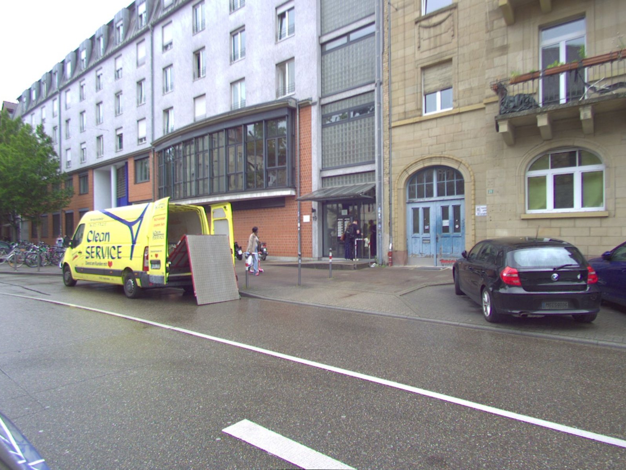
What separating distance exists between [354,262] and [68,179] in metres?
33.9

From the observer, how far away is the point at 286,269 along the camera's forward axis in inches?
616

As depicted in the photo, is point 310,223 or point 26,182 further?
point 26,182

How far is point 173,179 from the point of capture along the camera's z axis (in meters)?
24.1

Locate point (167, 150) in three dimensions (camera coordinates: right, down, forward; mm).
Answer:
(-9225, -5213, 24748)

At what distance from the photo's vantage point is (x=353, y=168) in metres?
16.7

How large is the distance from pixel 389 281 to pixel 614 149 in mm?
6968

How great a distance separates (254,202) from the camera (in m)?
20.4

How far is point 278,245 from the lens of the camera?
19331mm

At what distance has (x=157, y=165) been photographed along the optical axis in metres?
26.9

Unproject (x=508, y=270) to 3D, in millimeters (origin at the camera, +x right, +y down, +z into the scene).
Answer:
(3187, 558, 6362)

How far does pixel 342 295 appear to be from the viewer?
977 centimetres

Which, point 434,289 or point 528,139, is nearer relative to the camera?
point 434,289

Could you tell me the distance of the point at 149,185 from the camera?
27514 millimetres

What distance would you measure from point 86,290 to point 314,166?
10.2 metres

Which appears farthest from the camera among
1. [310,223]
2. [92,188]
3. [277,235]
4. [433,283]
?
[92,188]

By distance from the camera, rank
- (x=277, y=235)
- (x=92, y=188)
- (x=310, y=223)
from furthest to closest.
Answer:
(x=92, y=188), (x=277, y=235), (x=310, y=223)

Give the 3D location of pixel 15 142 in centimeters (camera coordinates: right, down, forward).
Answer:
(-2372, -714, 3116)

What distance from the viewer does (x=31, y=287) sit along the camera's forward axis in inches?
513

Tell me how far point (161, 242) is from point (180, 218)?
283cm

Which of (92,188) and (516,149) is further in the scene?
(92,188)

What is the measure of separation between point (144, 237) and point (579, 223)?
38.7 ft

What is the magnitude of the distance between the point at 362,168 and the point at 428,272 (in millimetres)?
5411
